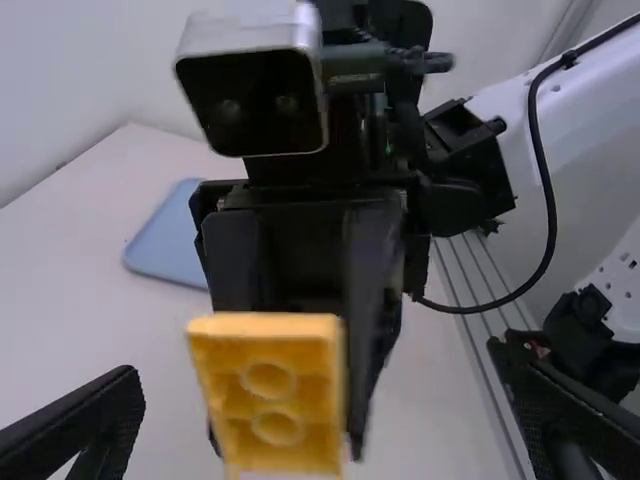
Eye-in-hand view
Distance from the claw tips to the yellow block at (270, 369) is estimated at 1.6 cm.
